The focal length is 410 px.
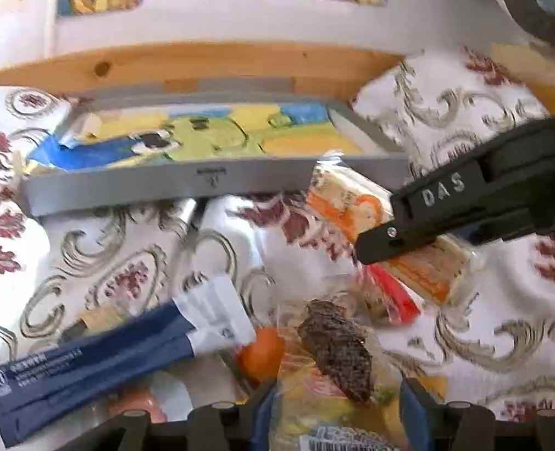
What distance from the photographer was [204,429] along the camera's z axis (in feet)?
0.275

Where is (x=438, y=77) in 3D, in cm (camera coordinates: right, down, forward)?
(19.9, -19.8, 47.4)

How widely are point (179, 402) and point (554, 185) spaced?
211 mm

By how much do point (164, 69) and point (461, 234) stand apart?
454mm

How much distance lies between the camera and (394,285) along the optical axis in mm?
296

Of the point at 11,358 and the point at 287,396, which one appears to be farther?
the point at 11,358

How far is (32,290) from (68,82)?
1.049 feet

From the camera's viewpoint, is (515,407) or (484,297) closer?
(515,407)

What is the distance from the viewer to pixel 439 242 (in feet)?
0.642

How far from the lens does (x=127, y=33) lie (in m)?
0.531

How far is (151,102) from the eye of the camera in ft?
1.713

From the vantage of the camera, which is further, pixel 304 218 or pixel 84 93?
pixel 84 93

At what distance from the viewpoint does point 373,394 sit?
0.449 ft

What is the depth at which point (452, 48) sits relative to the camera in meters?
0.507

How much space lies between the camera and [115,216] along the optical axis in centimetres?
34.1

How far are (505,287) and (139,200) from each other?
30.6 cm

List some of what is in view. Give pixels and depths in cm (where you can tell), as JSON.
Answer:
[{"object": "small orange ball", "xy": [264, 350], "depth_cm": 22.9}, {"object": "red wrapper", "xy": [395, 292]}, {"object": "navy-and-white tube", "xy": [117, 352], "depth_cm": 20.4}, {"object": "dark dried fruit", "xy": [339, 352], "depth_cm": 14.8}, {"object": "tray", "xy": [205, 183], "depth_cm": 33.4}]

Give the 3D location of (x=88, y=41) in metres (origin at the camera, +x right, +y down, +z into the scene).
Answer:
(-0.286, -0.279, 0.516)
